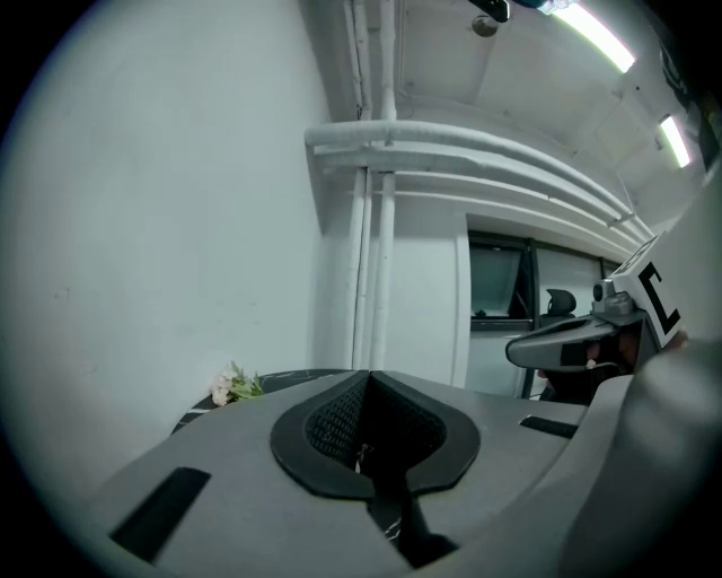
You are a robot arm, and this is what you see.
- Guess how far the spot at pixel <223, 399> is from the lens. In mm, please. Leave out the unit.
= 348
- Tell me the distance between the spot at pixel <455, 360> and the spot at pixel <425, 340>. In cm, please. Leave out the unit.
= 26.9
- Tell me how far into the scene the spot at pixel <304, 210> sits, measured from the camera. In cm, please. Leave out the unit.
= 93.4
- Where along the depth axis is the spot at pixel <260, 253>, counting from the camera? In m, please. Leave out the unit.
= 0.614
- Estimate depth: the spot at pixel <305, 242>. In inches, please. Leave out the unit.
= 39.1
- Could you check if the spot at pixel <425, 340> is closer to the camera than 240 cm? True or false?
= True.
